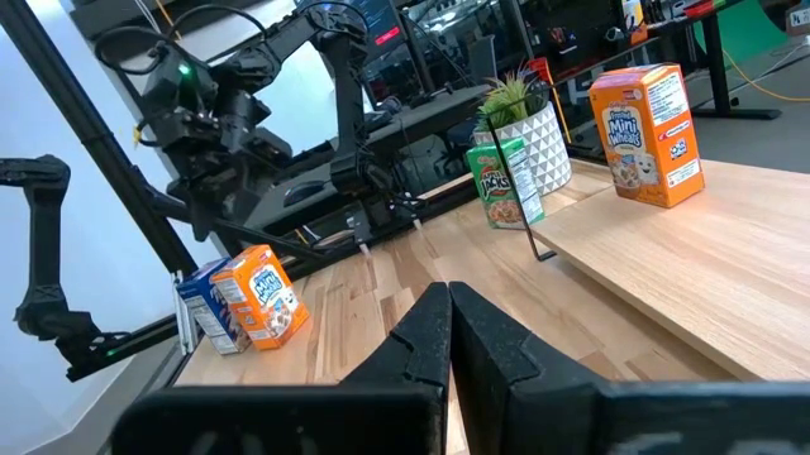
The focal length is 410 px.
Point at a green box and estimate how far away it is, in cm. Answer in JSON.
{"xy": [496, 191], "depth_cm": 58.6}
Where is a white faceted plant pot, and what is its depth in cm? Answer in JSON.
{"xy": [538, 128], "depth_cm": 62.0}
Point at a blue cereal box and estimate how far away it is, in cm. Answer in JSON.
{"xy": [198, 291], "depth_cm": 54.7}
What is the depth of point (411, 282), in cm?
57.5
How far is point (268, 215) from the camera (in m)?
1.130
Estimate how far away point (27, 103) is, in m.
2.403
